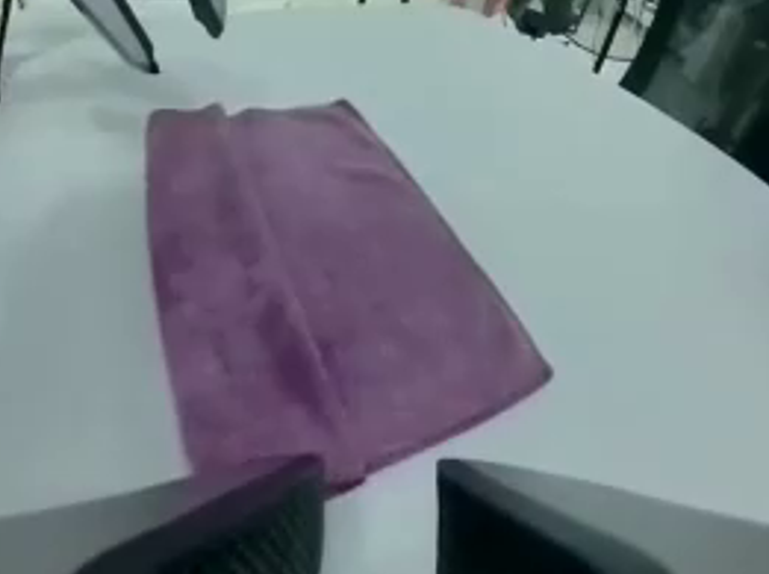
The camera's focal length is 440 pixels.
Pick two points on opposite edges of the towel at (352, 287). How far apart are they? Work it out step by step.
Real span ≈ 17.7 cm
Edge pixels: (161, 311), (482, 271)
Span in pixels = sqrt((482 - 161)^2 + (311 - 271)^2) = 323 px
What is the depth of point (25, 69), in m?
0.389
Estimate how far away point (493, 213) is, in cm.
29.6
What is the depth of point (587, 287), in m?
0.257
